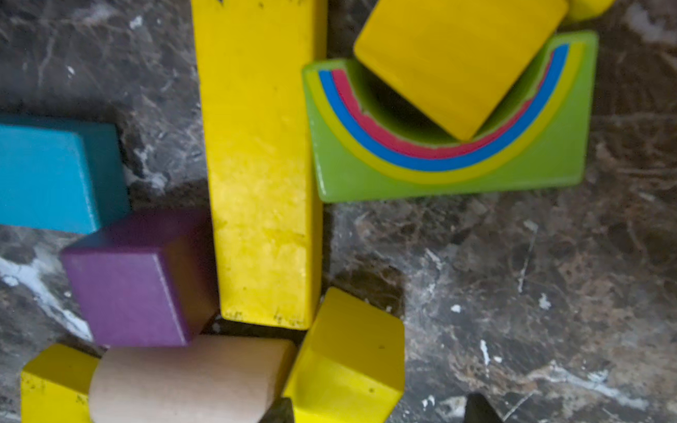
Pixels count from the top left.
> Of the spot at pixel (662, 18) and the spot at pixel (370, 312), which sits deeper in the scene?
the spot at pixel (370, 312)
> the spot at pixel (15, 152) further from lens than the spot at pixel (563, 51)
yes
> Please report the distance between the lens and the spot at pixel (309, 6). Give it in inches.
~3.2 in
